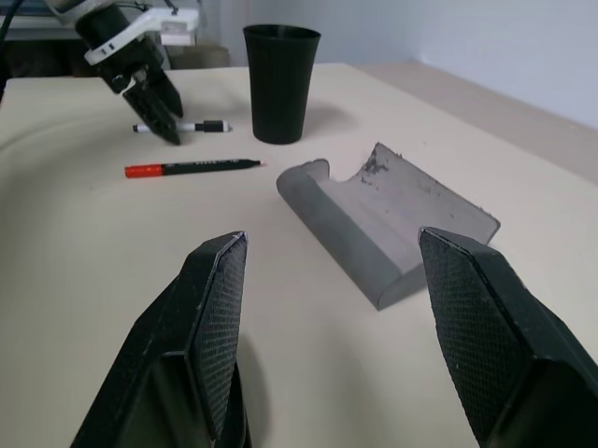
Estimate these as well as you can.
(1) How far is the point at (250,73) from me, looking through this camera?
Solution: 15.0 inches
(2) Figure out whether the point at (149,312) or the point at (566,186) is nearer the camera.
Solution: the point at (149,312)
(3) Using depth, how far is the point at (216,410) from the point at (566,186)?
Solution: 18.5 inches
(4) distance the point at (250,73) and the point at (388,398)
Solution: 12.8 inches
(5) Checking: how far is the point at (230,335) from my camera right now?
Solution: 3.1 inches
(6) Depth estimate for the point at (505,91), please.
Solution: 24.9 inches
